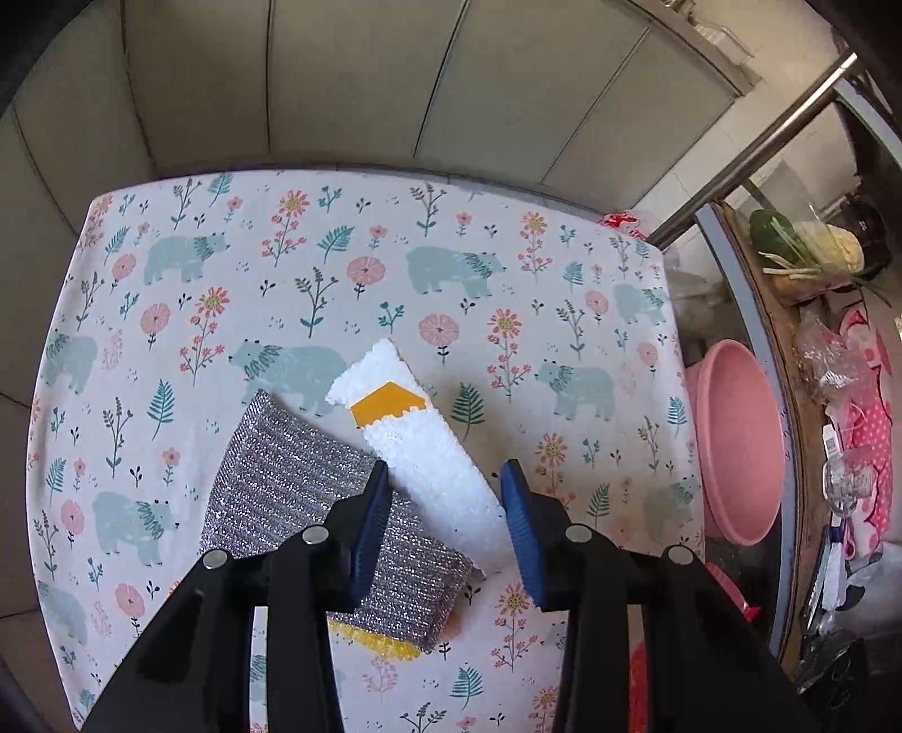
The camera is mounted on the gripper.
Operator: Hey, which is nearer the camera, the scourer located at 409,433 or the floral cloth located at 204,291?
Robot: The scourer
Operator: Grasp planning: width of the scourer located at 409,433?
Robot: About 2.7 cm
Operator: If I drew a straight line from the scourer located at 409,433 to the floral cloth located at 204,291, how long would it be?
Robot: About 15.5 cm
